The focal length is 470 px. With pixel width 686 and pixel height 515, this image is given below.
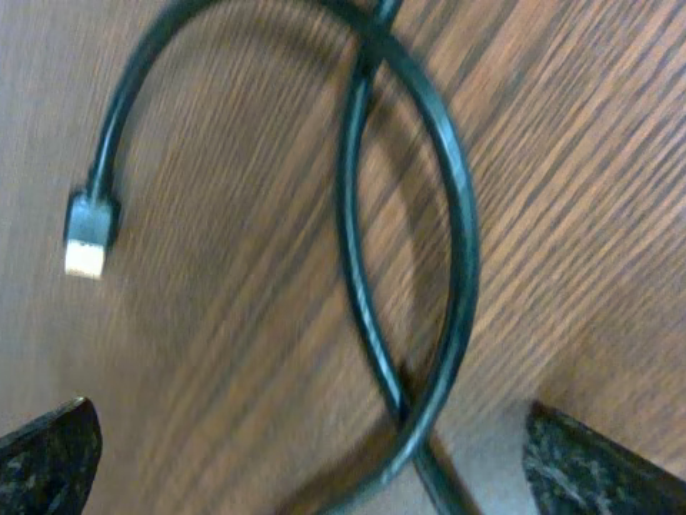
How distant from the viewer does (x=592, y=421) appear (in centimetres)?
9.9

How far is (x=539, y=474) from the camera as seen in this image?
9.1 cm

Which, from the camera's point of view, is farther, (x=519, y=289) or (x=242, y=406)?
(x=242, y=406)

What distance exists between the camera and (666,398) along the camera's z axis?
0.09 metres

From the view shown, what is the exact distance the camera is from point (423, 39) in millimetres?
101

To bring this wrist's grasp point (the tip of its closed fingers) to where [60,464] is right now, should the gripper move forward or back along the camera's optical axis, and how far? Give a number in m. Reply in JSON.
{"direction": "back", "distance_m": 0.018}

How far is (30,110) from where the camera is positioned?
0.559 ft

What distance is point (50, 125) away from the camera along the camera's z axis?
0.17m

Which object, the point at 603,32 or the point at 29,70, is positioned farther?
the point at 29,70

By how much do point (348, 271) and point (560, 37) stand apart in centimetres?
6.6

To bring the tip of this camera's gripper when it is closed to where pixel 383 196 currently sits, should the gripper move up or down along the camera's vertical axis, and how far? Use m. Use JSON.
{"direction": "up", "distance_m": 0.049}

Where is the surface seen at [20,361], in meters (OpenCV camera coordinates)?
(-0.150, 0.048, 0.207)

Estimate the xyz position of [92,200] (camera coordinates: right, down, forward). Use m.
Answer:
(-0.084, -0.019, 0.149)

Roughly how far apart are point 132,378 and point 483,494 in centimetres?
12.7

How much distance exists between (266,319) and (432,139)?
0.07m

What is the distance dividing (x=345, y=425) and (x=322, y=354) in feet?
0.07

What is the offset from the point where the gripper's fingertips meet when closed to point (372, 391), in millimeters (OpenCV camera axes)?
(13, 1, 28)

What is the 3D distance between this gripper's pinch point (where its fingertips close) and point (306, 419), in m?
0.04

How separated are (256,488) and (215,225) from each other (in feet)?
0.28

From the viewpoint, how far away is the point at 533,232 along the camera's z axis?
9.8cm

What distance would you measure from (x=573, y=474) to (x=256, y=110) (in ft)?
0.35

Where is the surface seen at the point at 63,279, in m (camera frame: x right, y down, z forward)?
(-0.112, 0.009, 0.179)

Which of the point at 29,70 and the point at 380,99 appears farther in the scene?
the point at 29,70

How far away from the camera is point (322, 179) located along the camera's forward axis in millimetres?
119

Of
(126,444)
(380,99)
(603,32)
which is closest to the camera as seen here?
(603,32)

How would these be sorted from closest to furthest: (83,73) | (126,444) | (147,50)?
1. (147,50)
2. (83,73)
3. (126,444)

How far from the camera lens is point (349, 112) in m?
0.11
